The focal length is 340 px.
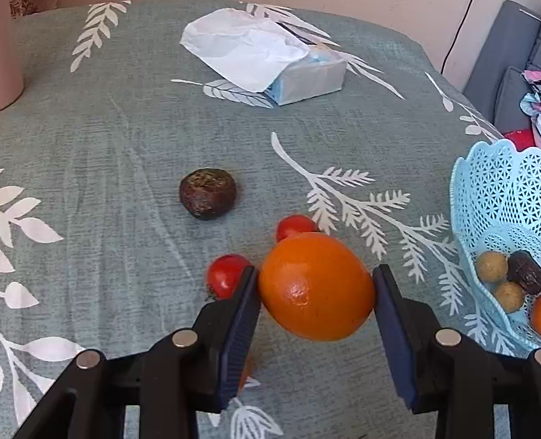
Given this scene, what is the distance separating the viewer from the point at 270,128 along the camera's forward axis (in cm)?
29.4

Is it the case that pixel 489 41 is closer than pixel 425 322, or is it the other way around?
pixel 425 322

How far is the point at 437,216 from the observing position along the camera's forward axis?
0.869 feet

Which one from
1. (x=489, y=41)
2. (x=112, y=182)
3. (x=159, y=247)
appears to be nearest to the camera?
(x=159, y=247)

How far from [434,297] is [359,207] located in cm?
9.0

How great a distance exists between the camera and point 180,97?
1.001 ft

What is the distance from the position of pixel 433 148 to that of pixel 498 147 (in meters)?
0.080

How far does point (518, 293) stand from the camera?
0.631ft

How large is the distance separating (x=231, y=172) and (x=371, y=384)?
0.181m

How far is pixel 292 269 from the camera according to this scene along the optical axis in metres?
0.107

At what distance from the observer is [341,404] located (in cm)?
16.5

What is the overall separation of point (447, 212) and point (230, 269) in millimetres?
201

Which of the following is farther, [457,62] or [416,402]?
[457,62]

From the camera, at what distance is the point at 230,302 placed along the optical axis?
9.5cm

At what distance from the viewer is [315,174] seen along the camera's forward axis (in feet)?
0.884

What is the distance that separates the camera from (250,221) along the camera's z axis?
236 millimetres

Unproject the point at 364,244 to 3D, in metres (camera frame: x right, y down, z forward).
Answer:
(0.066, 0.019, 0.235)

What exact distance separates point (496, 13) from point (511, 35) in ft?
0.402

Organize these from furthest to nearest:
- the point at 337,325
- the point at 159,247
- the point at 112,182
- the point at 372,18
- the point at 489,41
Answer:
the point at 489,41, the point at 372,18, the point at 112,182, the point at 159,247, the point at 337,325

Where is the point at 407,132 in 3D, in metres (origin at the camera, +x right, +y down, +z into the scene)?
(0.145, -0.092, 0.329)

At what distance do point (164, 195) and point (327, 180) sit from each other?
0.128 m

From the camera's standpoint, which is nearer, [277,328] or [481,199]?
[277,328]

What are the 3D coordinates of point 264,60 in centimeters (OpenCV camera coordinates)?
(-0.9, -14.7, 29.0)
